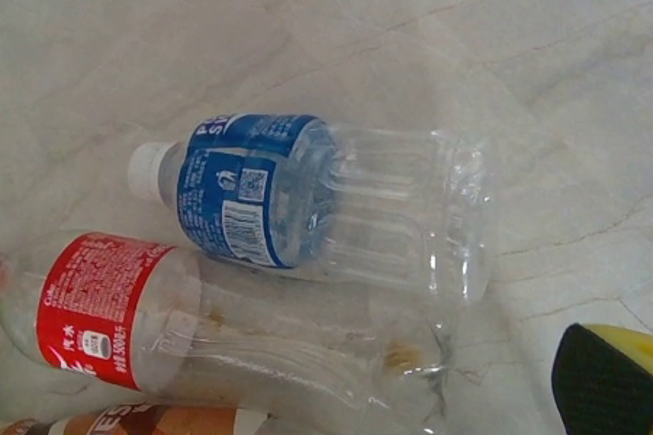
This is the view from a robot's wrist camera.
In pixel coordinates, is x of the red-labelled bottle at (111, 322) minus x of the blue-labelled bottle at (256, 192) negative or positive? Answer: negative
For a person standing opposite the camera and facing it, which side of the red-labelled bottle at (111, 322) is the blue-labelled bottle at (256, 192) on from their point of view, right or left? Answer: left
